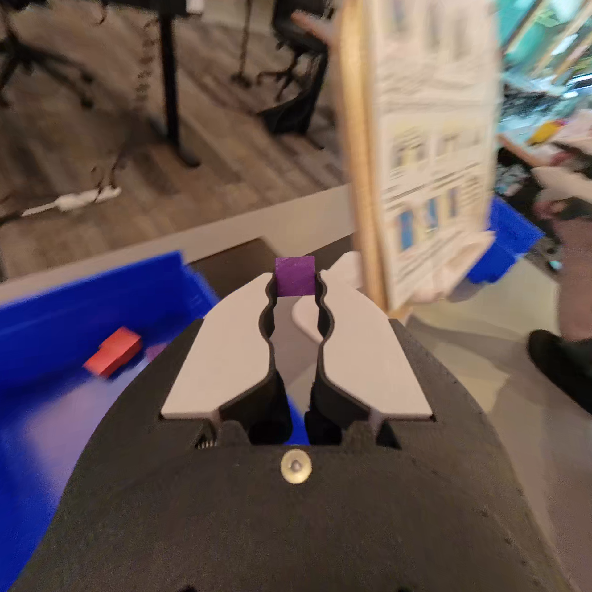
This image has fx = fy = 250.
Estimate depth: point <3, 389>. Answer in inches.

Roughly 9.4 in.

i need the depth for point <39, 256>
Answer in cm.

The depth is 103.6 cm.

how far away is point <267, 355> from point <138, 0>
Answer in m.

They're about 1.545 m apart.

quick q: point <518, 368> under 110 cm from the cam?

Yep

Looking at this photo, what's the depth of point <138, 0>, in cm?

Looks like 94.1 cm.

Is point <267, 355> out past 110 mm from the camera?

Nope

